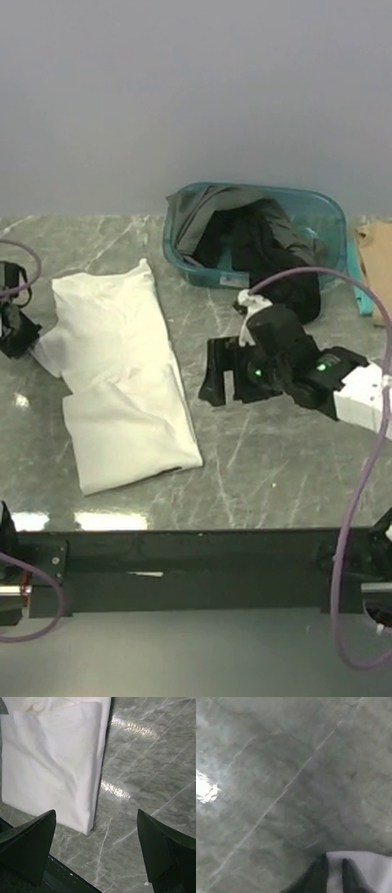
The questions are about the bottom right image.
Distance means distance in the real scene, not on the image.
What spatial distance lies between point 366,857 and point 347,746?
2.12 inches

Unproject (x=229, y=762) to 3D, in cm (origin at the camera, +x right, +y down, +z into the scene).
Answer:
(-2.5, -1.2, 13.5)

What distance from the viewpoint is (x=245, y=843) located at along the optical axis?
0.475ft

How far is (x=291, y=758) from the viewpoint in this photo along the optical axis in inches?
5.32

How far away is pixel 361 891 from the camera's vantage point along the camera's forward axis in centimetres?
10.0

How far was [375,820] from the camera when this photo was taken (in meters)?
0.145

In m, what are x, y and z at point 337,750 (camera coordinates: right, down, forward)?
(0.018, -0.018, 0.135)

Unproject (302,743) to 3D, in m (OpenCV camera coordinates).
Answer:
(0.004, -0.020, 0.133)

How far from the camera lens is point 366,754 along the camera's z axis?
13.6 centimetres

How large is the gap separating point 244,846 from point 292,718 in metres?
0.058

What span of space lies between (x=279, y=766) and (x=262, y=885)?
0.056 m

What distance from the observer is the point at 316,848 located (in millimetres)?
147

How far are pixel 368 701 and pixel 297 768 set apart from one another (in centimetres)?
3.9

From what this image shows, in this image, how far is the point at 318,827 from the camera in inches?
5.68

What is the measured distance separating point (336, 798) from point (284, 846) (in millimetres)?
32

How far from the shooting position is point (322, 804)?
141 millimetres

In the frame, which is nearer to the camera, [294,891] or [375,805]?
[294,891]

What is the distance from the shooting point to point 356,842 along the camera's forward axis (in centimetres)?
14.8
